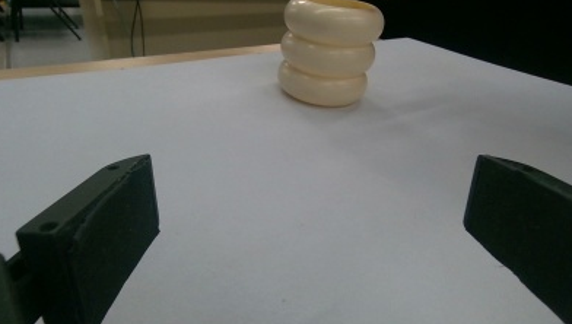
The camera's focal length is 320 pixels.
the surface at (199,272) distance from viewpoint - 16.2 centimeters
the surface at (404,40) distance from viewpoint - 66.1 centimeters
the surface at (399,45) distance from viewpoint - 62.1 centimeters
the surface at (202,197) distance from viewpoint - 20.8 centimeters
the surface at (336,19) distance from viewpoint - 29.5 centimeters
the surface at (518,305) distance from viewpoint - 16.9 centimeters
